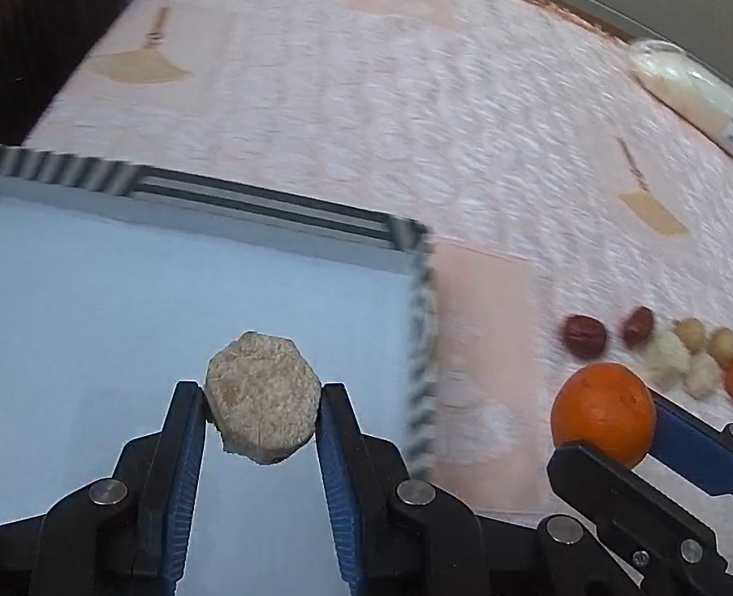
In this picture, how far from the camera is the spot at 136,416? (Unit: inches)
It's about 6.7 inches away.

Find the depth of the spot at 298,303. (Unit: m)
Approximately 0.213 metres.

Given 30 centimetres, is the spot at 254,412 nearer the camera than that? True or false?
True.

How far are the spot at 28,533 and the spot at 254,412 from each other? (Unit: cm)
About 5.6 centimetres apart.

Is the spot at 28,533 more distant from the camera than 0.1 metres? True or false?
False.

